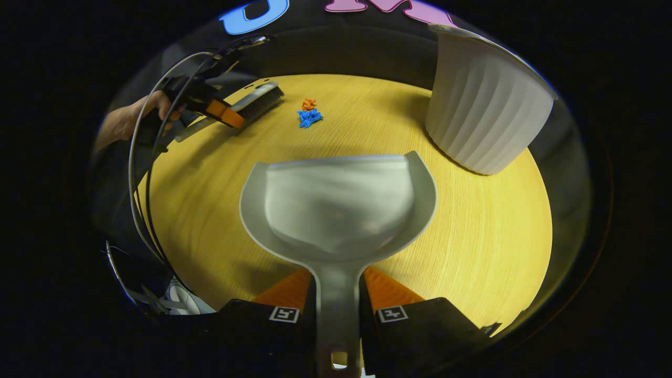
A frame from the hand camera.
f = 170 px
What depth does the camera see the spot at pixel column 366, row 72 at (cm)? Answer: 40.0
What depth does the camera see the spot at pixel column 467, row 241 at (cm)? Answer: 15.5
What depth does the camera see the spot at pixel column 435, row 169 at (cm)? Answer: 21.3
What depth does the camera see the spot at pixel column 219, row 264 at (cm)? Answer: 16.4
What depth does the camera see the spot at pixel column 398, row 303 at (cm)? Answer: 7.5
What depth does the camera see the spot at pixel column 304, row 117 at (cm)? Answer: 26.8
